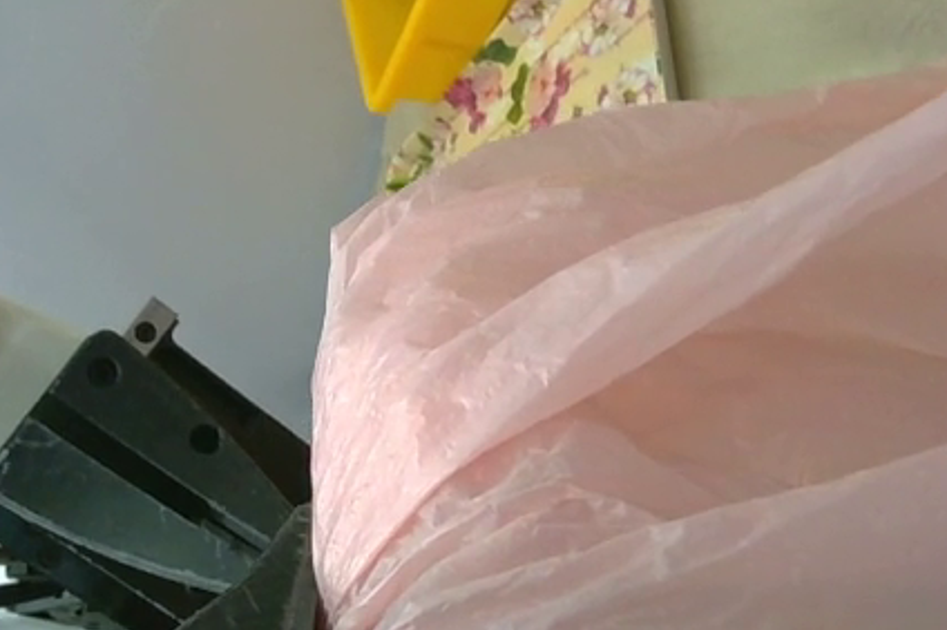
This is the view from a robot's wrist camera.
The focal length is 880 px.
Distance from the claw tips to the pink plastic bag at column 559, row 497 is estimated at 5.7 cm.
